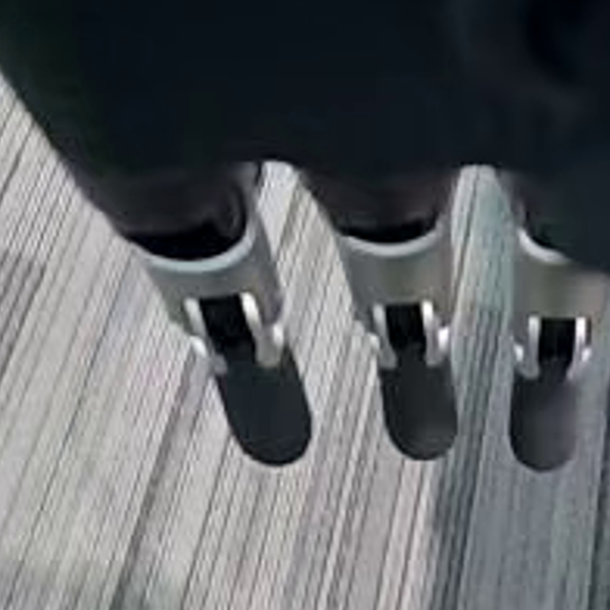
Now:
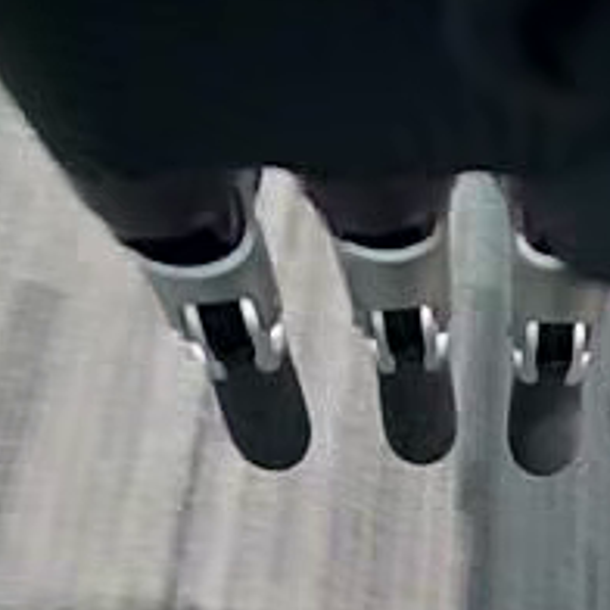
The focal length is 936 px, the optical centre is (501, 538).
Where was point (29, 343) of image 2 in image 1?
[3, 317]
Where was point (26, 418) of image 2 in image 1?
out of view
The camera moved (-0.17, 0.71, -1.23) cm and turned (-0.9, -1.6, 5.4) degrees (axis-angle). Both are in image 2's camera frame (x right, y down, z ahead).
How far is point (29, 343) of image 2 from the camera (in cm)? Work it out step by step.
In image 1: (3, 317)
Lens distortion: small
Corrected for the turn = (3, 317) rotated by (0.9, 1.6, -5.4) degrees = (15, 351)
Disparity in x = 15 - 29 = -14 px
Pixels from centre = 15 - 501 = -486 px
Depth = (focal length * move right - pixels from centre * move ahead) / disparity = (936 * (-0.17) - (-486) * (-1.23)) / (-14) = (-159.12 - 597.78) / (-14) = -756.9 / (-14) = 54.1 cm
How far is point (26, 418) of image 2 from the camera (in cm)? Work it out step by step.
In image 1: out of view, so can't triangulate
Depth ~ 53.4 cm
